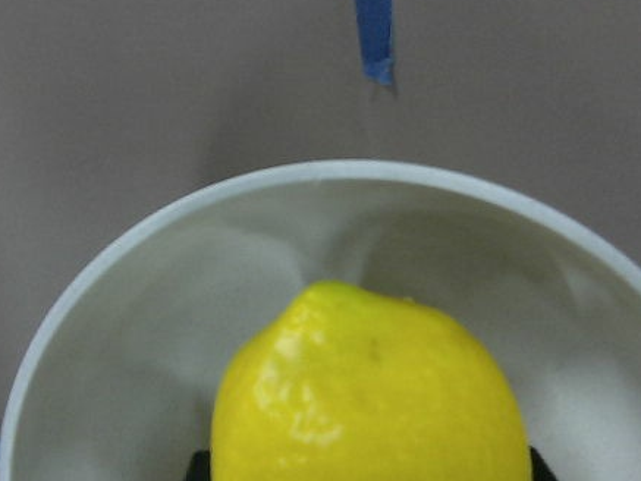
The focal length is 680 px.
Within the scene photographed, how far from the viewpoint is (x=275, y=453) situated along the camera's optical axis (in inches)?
4.62

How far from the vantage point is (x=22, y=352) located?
8.57 inches

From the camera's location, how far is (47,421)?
15.2 centimetres

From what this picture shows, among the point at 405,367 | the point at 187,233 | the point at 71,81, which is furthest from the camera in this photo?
the point at 71,81

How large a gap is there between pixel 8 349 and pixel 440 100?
155 mm

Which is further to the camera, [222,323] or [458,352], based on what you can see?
[222,323]

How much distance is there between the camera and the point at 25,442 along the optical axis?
5.78 inches

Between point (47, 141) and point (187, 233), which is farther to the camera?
point (47, 141)

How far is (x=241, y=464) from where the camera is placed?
11.9 cm

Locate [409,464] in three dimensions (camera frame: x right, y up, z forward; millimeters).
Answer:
(15, -38, 115)

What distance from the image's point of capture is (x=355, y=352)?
0.406ft

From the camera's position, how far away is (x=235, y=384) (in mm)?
132

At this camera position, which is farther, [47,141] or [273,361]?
[47,141]

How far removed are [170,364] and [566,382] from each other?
10.5 cm

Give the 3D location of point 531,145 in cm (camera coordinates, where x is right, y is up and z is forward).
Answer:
(5.7, 2.6, 18.6)

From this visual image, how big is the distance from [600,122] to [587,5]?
0.101 ft

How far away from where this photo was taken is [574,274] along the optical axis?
0.525 feet

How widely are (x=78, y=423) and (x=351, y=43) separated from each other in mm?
120

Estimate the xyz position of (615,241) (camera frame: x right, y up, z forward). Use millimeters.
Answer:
(81, 0, 189)

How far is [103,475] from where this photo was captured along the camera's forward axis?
0.169m

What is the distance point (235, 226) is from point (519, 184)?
0.081 metres

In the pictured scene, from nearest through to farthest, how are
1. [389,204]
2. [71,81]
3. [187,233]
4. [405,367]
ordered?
[405,367]
[187,233]
[389,204]
[71,81]
